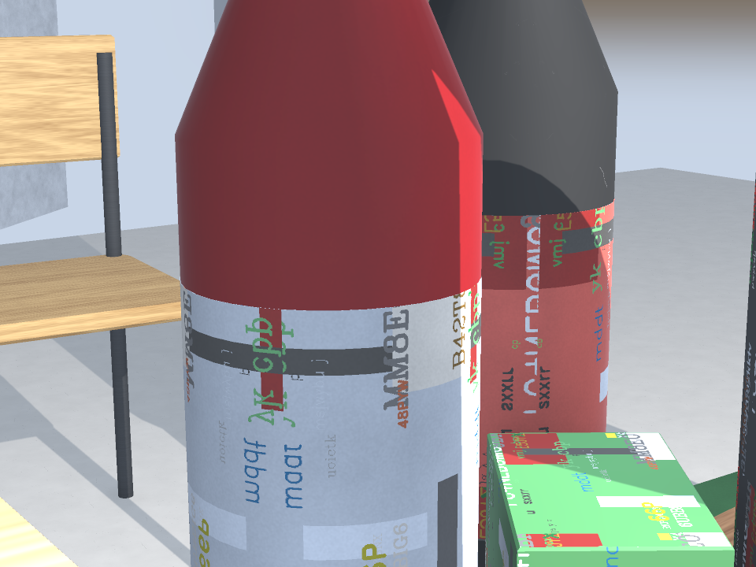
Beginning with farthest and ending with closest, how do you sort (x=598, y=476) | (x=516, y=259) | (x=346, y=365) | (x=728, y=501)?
(x=728, y=501) → (x=516, y=259) → (x=598, y=476) → (x=346, y=365)

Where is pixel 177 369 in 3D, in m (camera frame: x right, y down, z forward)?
(-0.499, 0.215, 3.280)

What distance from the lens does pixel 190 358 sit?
0.322 meters

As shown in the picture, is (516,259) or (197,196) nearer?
(197,196)

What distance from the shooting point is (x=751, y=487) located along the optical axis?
0.375 m

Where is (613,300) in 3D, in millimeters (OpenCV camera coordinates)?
(709, 51, 3976)

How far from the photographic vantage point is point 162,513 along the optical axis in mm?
2392

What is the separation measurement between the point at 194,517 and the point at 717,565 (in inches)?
5.28

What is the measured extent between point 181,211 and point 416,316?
0.063 m

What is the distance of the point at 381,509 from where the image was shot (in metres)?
0.311

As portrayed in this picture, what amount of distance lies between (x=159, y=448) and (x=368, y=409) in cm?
248.2

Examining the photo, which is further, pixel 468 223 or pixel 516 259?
pixel 516 259

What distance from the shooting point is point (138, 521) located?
235.4cm

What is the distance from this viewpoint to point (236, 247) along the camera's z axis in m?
0.301

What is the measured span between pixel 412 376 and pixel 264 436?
0.122ft

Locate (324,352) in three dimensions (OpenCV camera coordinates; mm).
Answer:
(-12, 16, 300)

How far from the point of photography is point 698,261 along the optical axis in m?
4.531

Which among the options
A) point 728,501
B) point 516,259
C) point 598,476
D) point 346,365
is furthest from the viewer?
point 728,501

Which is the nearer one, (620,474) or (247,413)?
(247,413)

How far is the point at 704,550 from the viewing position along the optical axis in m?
0.338

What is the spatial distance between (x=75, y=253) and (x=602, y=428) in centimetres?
440.9

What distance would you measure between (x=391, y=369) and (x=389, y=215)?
0.118 feet

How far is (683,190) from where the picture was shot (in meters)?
6.073
